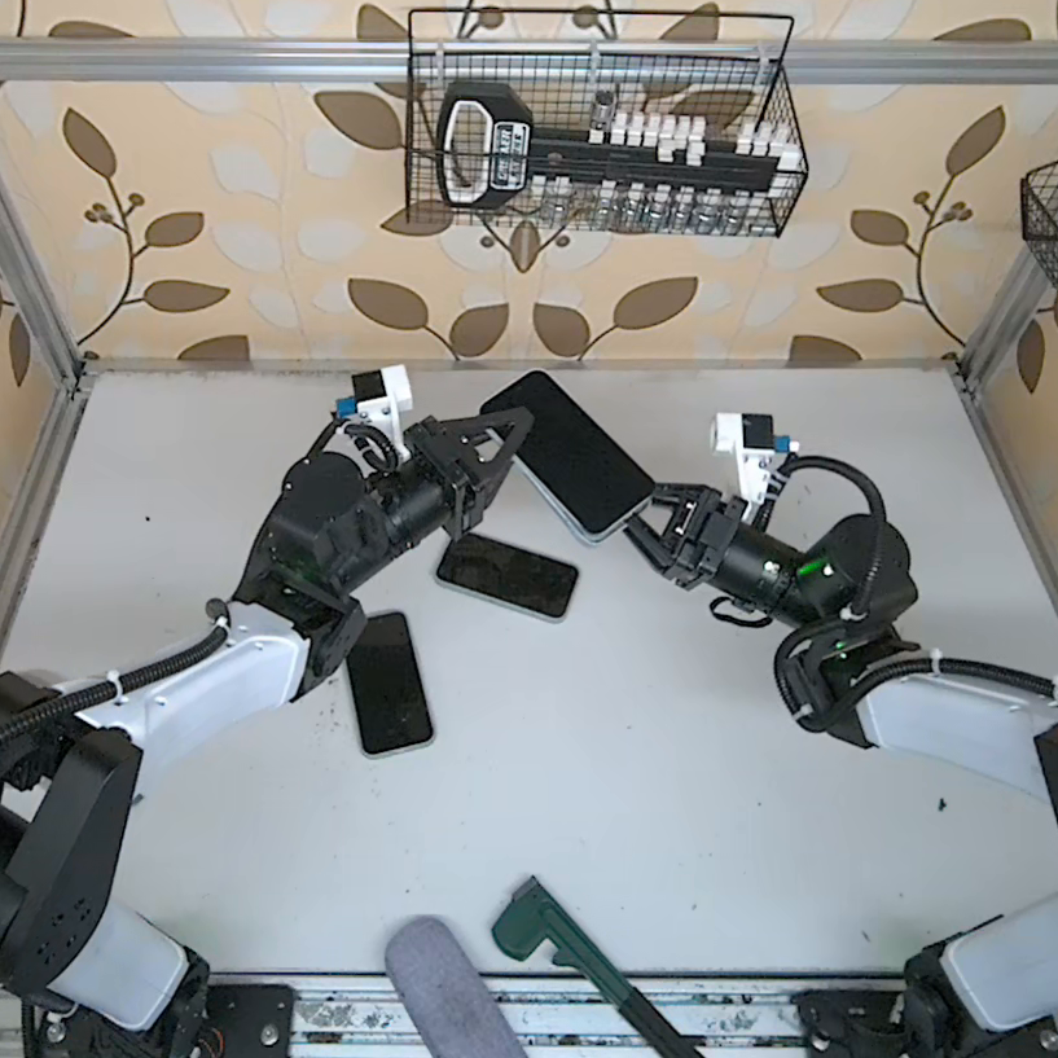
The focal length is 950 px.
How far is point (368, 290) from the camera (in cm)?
117.5
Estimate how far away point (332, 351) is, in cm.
124.9
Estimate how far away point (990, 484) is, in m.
1.113
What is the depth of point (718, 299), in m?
1.189
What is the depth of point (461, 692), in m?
0.940
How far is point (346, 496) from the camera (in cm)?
63.0
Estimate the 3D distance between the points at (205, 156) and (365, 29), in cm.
23.3
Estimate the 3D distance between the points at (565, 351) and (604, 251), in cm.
15.9
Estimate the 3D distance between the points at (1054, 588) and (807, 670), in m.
0.559
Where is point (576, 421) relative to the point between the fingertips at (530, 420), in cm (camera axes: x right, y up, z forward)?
3.7, -0.1, -0.4
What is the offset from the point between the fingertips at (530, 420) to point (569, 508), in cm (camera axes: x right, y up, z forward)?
2.6, -6.9, -4.3
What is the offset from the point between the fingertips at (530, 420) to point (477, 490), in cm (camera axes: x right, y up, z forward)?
-4.3, -5.5, -5.2
